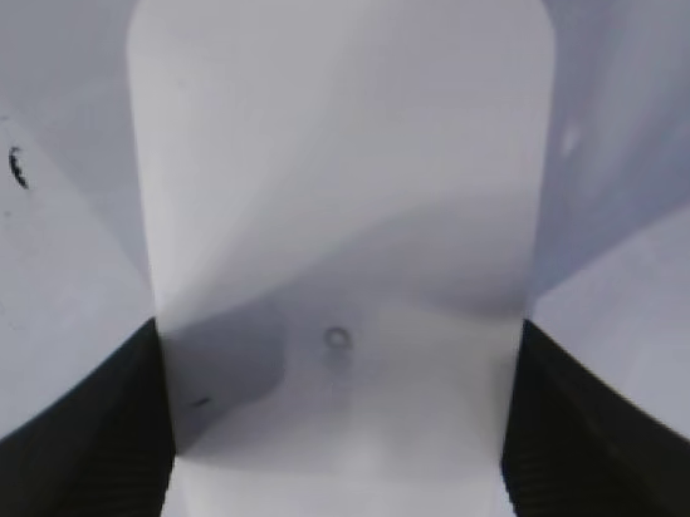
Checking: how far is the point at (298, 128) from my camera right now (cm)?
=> 8.9 cm
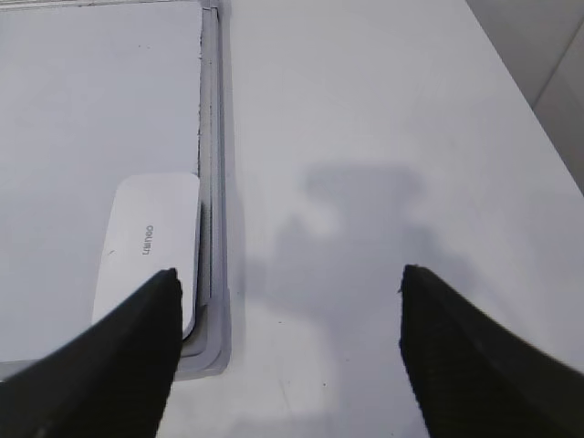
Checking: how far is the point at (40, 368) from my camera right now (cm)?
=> 7.5 cm
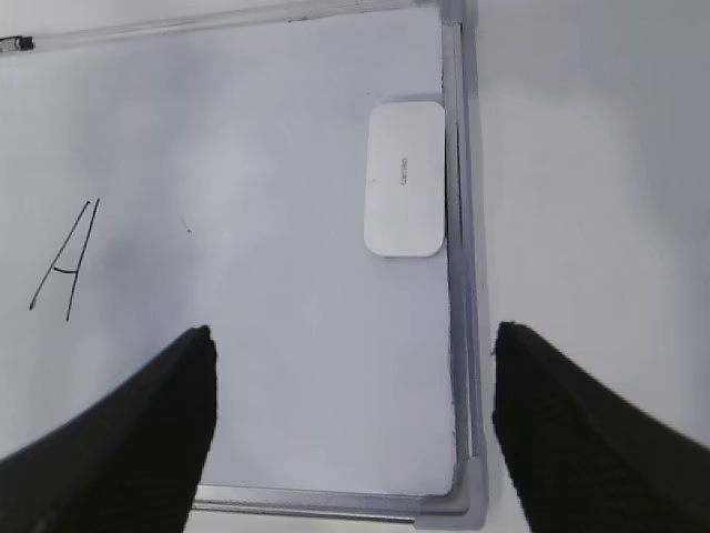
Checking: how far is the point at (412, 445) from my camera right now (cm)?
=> 40.0 cm
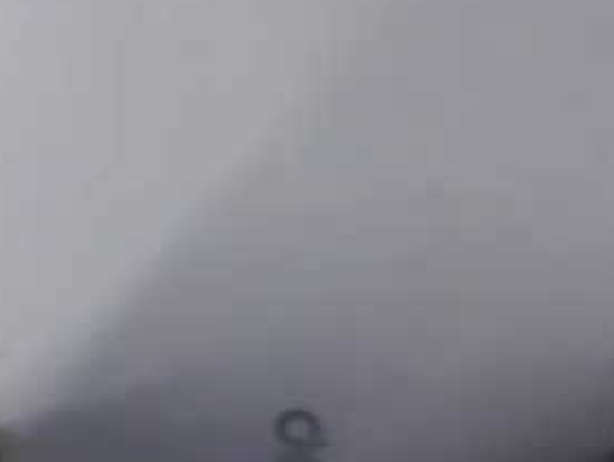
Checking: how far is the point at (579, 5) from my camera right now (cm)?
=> 8.8 cm
